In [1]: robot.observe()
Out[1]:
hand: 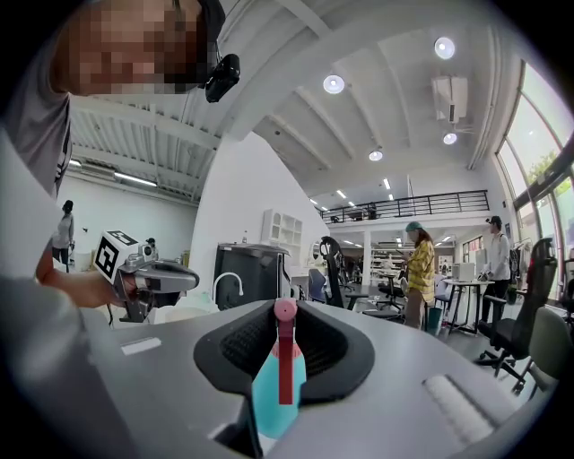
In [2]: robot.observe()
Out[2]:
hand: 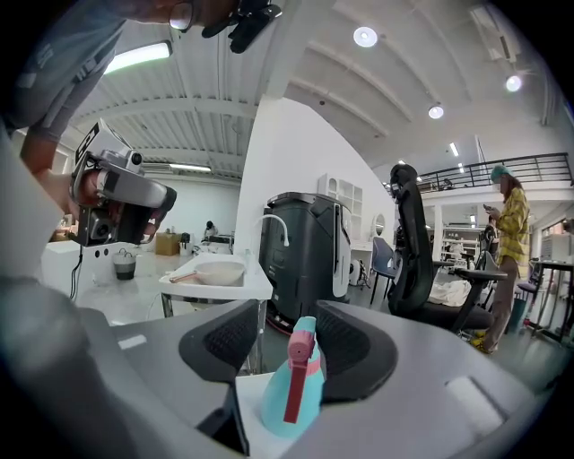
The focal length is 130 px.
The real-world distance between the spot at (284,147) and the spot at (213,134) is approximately 1.55 meters.
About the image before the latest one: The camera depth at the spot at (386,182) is 5.85 meters.
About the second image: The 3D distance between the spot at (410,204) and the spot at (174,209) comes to 5.60 meters.
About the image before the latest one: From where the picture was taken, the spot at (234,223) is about 2.26 meters away.
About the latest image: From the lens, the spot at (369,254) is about 2.26 meters away.
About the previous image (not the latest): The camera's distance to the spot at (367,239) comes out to 5.19 meters.
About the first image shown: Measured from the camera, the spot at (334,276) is 0.88 meters away.
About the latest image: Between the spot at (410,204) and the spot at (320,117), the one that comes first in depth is the spot at (410,204).
